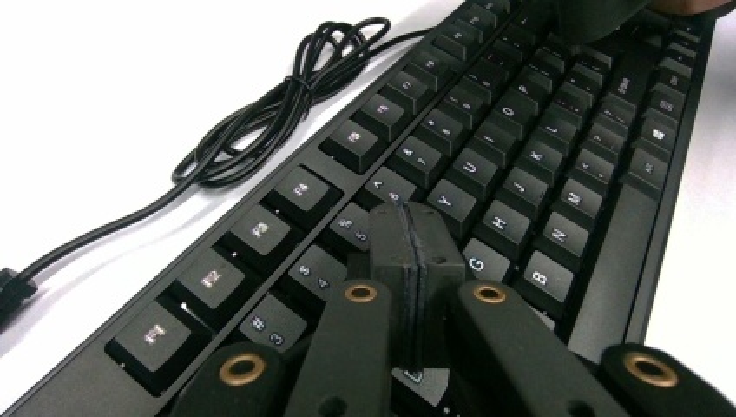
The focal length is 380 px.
Q: If I drew a straight line from pixel <650, 40> to pixel <679, 327>, how long would it be?
A: 161 mm
B: 350 mm
C: 74 mm
A: A
Q: If I drew a straight line from pixel <23, 263> to pixel <455, 54>, how long would it be?
A: 123 mm
B: 81 mm
C: 186 mm
A: C
Q: If I drew a straight line from pixel <328, 103> to pixel <446, 219>, how long would it be?
A: 140 mm
B: 52 mm
C: 85 mm
A: C
Q: Give me the depth of pixel <679, 327>.
A: 96 mm
B: 190 mm
C: 266 mm
D: 135 mm
A: D
Q: Where along the depth axis is pixel <455, 54>, counting from the camera?
A: 85 mm
B: 41 mm
C: 177 mm
D: 370 mm
A: C
Q: Which one is closer up, pixel <676, 35> or pixel <23, 263>?
A: pixel <23, 263>
B: pixel <676, 35>
A: A
Q: Under 400 mm from the camera, pixel <328, 103>?
A: Yes
B: No
A: A
